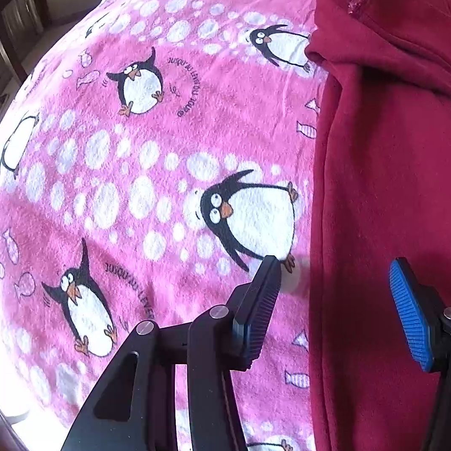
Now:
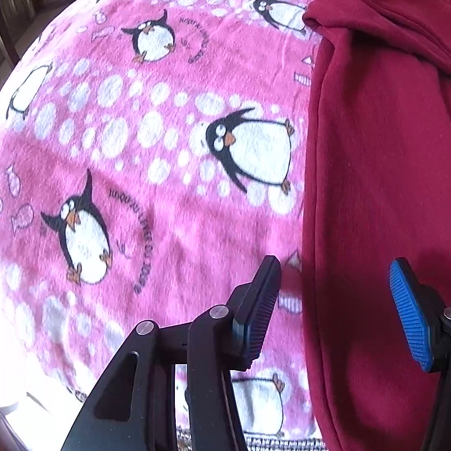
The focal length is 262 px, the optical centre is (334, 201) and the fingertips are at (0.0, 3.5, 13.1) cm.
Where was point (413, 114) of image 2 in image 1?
[430, 164]
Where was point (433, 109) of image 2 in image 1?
out of view
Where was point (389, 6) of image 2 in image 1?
[401, 33]
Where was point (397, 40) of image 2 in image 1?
[411, 74]
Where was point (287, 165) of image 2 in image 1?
[291, 238]
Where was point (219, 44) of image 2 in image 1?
[212, 90]
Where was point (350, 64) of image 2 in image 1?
[359, 110]
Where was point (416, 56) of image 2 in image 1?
[432, 90]
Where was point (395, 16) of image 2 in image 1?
[408, 45]
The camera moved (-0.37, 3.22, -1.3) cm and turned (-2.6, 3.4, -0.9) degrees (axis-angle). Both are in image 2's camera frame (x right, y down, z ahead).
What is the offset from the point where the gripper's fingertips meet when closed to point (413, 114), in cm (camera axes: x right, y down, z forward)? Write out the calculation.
Same point in image 1: (430, 164)
Lens distortion: too large to triangulate
Estimated depth ~ 17.1 cm
Right of the camera ~ 5.6 cm
Down from the camera ~ -6.2 cm
Offset = (right, down, depth) - fingertips = (5.6, -6.2, 17.1) - (0.0, 3.5, 13.1) = (5.6, -9.7, 4.0) cm
Between the fingers? no
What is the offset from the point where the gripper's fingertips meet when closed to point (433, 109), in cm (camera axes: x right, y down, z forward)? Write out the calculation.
Same point in image 1: out of view, so can't triangulate
Estimated depth ~ 17.2 cm
Right of the camera ~ 7.2 cm
Down from the camera ~ -6.7 cm
Offset = (right, down, depth) - fingertips = (7.2, -6.7, 17.2) - (0.0, 3.5, 13.1) = (7.2, -10.2, 4.1) cm
Between the fingers? no
